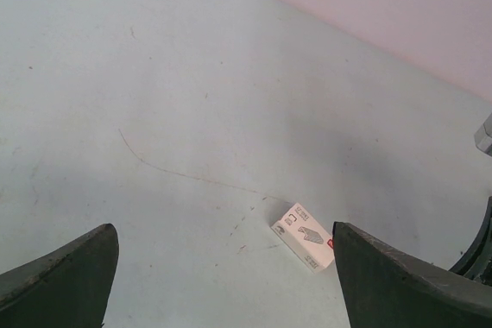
Straight-line range from the fingertips to the small white labelled box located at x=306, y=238: 17 cm.
